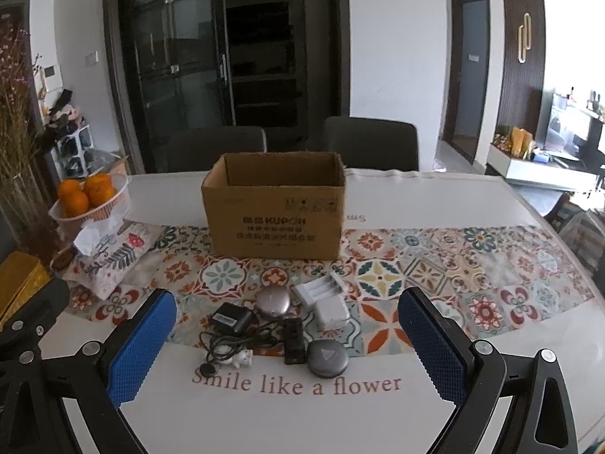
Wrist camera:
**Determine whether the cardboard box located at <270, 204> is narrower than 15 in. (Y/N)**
Y

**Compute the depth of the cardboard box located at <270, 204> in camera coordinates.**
I'd say 17.2 in.

